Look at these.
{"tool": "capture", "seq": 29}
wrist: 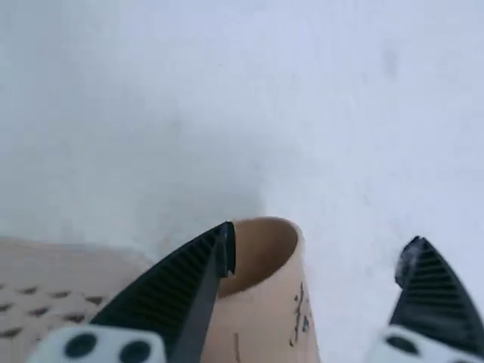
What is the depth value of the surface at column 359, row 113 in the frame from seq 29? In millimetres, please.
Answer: 189 mm
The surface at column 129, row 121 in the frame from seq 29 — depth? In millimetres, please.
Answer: 197 mm
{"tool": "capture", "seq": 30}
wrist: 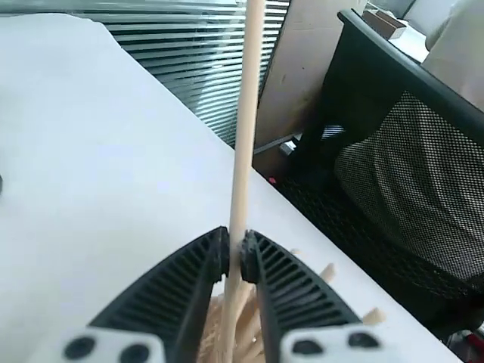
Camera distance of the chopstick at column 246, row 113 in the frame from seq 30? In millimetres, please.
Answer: 133 mm
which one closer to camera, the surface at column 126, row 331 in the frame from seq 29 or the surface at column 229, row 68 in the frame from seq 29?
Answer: the surface at column 126, row 331 in the frame from seq 29
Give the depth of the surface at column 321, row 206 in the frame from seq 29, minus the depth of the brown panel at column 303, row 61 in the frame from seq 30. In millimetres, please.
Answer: -898 mm
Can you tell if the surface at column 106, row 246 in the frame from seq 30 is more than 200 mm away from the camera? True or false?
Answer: true
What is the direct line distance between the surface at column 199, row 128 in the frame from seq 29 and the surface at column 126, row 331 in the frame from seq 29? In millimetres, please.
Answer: 134 mm
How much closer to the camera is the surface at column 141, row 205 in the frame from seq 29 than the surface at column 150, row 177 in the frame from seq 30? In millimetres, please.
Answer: 190 mm
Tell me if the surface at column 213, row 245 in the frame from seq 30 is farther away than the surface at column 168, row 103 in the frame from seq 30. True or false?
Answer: false
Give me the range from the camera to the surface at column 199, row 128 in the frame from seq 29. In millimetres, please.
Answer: 195 mm
